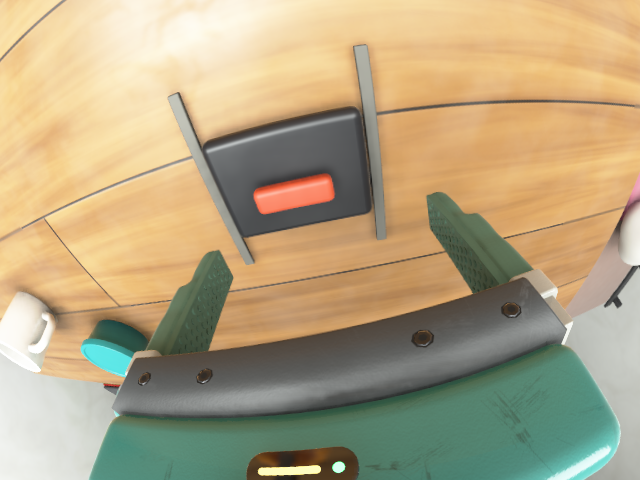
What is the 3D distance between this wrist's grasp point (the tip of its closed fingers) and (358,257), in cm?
11.1

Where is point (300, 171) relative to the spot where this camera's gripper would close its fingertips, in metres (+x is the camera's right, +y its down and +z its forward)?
(-0.014, -0.042, 0.028)

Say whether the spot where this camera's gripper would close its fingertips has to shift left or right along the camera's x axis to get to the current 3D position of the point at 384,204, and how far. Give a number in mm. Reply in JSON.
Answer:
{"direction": "right", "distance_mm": 46}

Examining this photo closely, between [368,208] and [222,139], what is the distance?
0.107 meters

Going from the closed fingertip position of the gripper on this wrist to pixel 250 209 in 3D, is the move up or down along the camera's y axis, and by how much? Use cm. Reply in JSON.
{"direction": "up", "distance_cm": 2.0}

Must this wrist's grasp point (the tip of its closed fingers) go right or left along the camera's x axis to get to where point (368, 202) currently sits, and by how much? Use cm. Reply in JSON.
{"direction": "right", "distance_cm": 3.1}

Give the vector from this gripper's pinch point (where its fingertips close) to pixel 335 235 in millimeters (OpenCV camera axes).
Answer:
(11, -3, 85)

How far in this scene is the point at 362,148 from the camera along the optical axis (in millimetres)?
174

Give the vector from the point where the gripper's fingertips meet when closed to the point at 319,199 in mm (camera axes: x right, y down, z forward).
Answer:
(-2, -25, 31)

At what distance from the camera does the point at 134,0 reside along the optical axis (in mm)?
106

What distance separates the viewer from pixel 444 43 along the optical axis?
0.459ft

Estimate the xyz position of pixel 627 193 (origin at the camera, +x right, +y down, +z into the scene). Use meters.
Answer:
(0.381, -0.058, 0.226)

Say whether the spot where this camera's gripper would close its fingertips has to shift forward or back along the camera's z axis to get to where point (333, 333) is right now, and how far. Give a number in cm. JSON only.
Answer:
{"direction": "back", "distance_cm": 8.8}

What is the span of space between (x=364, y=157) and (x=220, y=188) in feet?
0.308

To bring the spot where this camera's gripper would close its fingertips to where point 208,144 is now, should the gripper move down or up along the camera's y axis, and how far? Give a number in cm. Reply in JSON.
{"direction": "up", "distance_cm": 5.7}

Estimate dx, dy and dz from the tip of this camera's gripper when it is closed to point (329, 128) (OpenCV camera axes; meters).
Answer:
(0.004, -0.063, 0.010)

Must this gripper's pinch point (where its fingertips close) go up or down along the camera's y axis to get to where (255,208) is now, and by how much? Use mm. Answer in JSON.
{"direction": "up", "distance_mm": 21}

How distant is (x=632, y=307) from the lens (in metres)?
1.269

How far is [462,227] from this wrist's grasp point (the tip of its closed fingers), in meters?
0.070

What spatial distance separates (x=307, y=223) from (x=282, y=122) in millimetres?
75
